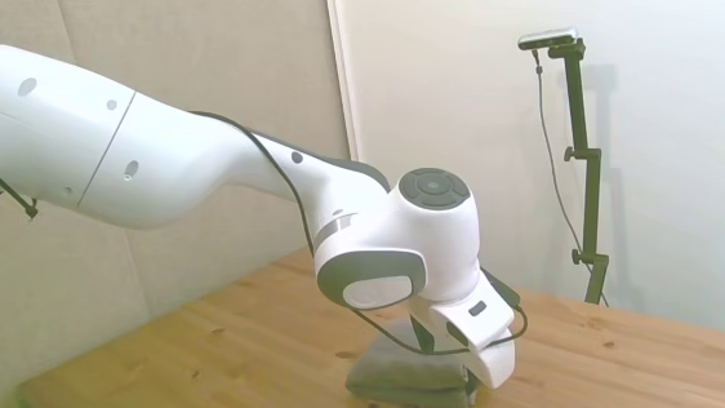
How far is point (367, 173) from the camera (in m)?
0.587
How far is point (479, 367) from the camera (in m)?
0.590
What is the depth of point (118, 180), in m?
0.373
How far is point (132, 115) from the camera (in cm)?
38.2
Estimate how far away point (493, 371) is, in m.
0.561
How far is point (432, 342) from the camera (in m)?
0.739
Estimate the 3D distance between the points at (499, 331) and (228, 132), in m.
0.348
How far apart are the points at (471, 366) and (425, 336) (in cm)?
11.9
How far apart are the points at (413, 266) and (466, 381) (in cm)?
25.7
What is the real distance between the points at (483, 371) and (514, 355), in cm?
4.0
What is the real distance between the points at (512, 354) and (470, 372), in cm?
8.6
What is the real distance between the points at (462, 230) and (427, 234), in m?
0.035
